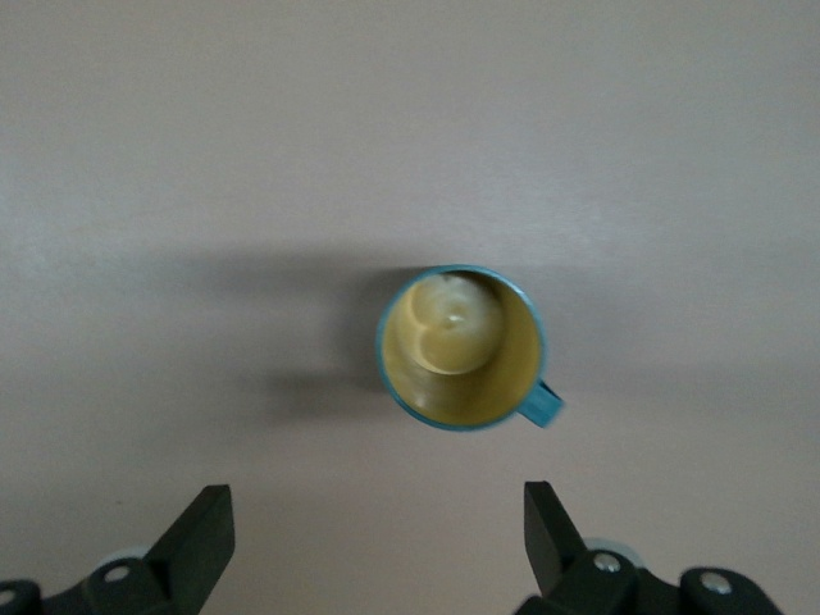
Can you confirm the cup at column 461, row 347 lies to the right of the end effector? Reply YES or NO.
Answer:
YES
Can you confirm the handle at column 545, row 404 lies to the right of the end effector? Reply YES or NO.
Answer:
YES
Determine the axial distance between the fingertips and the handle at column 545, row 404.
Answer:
10.2 cm more.
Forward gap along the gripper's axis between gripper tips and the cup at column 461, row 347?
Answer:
Approximately 17.3 cm.
